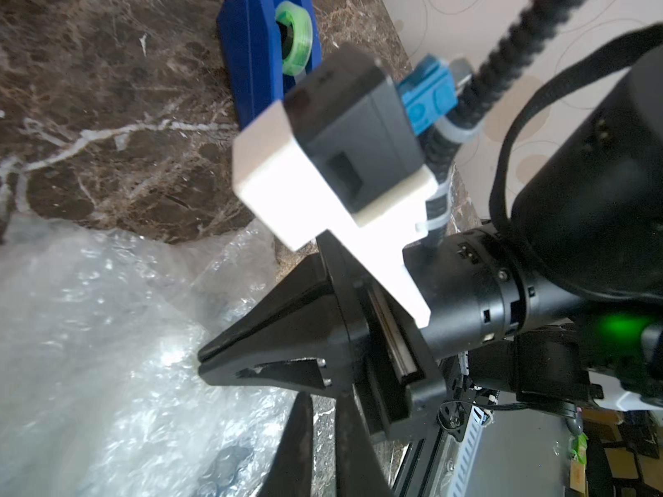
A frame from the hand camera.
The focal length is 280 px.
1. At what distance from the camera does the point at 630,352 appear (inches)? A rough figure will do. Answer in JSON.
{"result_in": 5}
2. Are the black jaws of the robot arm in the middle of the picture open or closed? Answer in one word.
Closed
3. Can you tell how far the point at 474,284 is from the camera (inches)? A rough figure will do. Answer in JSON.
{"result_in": 5}
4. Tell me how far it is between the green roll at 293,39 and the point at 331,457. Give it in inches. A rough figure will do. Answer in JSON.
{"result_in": 13}
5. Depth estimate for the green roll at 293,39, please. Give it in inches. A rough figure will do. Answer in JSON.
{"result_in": 8}
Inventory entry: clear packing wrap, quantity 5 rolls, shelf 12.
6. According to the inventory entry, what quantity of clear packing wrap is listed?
5 rolls
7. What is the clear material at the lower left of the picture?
It is a sheet of crumpled clear plastic that looks like bubble wrap.
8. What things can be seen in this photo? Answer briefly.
Black robot arm with gripper, clear plastic wrap, blue holder with green roll, dark marbled surface
